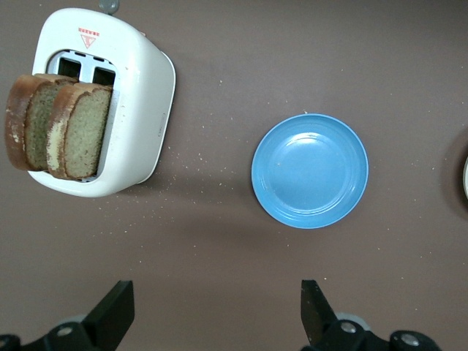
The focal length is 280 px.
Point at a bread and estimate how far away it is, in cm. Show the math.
Pixel: (33, 93)
Opposite edges: (16, 166), (47, 74)
Apparent span = √((47 - 16)² + (166 - 74)²) = 97 px
Actual span ≈ 9.9 cm
Distance = focal length × actual span / apparent span = 280 × 9.9 / 97 = 28.6 cm
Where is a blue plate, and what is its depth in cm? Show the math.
Pixel: (311, 164)
Opposite edges: (251, 171), (368, 171)
Apparent span = 368 - 251 = 117 px
Actual span ≈ 19.8 cm
Distance = focal length × actual span / apparent span = 280 × 19.8 / 117 = 47.4 cm
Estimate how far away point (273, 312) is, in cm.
55.3
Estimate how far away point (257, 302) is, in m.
0.550
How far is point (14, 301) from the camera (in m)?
0.551
